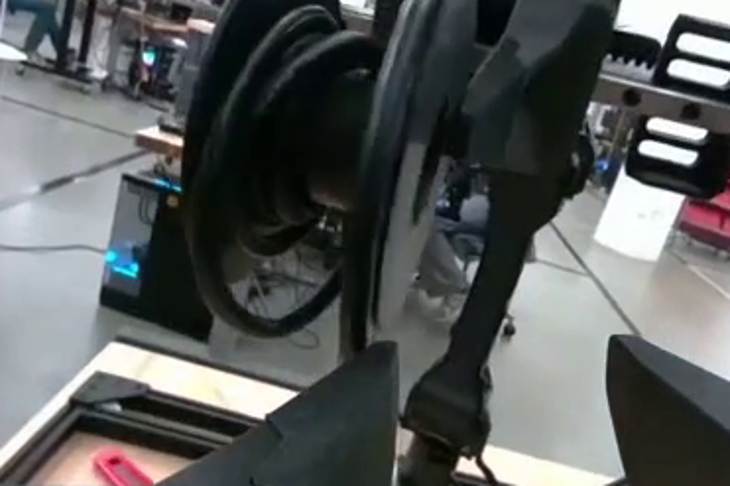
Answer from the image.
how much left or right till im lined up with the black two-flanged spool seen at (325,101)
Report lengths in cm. 3 cm left.
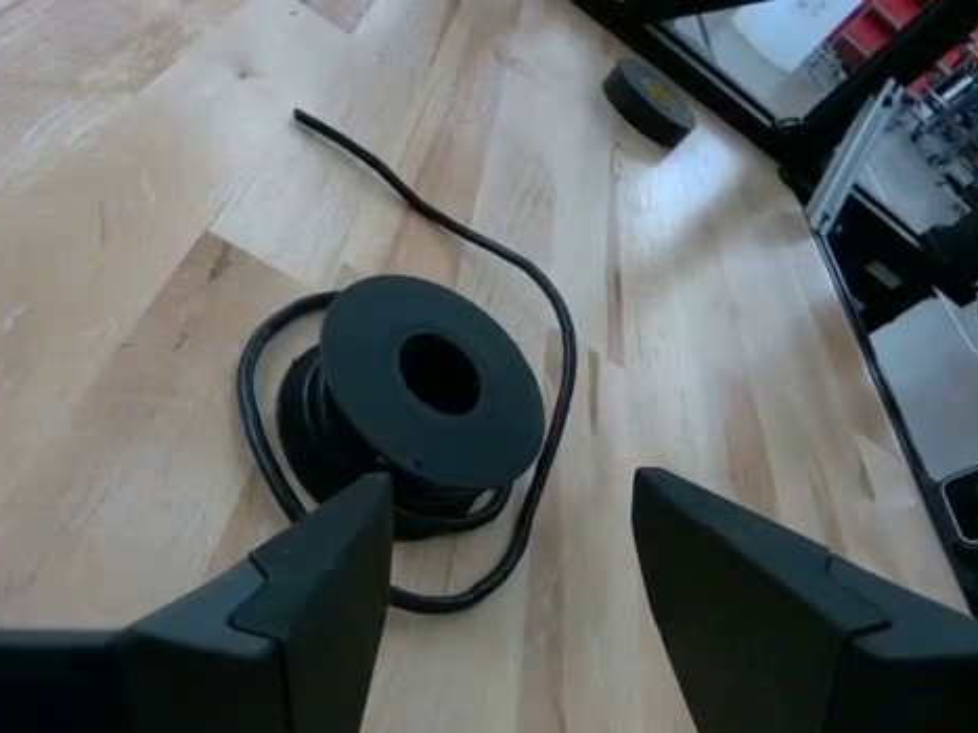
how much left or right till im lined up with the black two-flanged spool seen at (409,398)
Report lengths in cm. 2 cm left.
